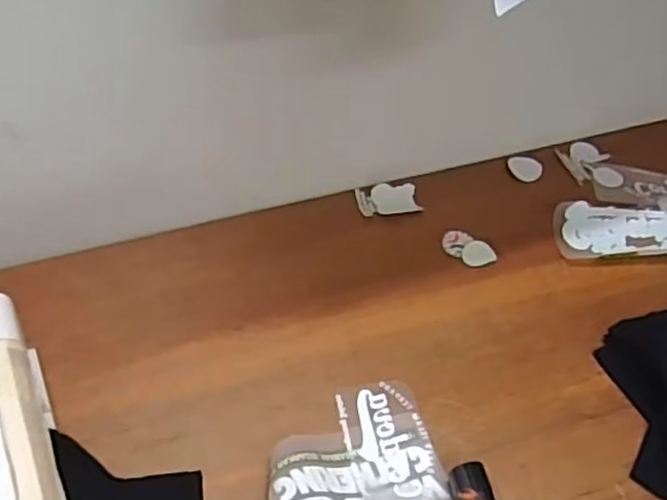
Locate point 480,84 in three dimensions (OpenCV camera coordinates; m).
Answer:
(0.253, -0.283, 1.231)

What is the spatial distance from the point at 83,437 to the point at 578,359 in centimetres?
66.8

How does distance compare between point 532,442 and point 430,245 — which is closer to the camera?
point 532,442

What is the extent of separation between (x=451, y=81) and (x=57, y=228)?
678mm

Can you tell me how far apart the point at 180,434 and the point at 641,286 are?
74.3 cm

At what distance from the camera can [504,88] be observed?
4.083 ft

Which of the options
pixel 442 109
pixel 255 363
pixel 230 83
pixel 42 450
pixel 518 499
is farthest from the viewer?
pixel 442 109

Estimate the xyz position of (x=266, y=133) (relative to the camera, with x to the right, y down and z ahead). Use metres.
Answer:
(-0.107, -0.185, 1.151)

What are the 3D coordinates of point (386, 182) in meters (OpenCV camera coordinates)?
(0.090, -0.113, 1.201)

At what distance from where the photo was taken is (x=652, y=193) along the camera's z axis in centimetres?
125.1

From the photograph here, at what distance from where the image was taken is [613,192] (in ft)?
4.094

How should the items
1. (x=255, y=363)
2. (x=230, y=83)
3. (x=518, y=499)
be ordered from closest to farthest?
(x=518, y=499) < (x=255, y=363) < (x=230, y=83)

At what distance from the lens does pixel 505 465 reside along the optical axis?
86.1 cm

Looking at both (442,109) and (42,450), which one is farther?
(442,109)

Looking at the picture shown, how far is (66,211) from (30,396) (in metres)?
0.427

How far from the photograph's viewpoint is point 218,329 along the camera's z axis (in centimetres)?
96.9

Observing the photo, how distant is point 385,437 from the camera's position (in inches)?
34.50

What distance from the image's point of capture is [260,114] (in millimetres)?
1138

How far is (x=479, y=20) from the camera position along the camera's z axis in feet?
3.880

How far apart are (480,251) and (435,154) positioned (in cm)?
23.6

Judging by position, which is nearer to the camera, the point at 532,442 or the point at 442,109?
the point at 532,442

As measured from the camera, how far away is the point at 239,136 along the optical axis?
1140mm

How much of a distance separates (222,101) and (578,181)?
63.4 cm
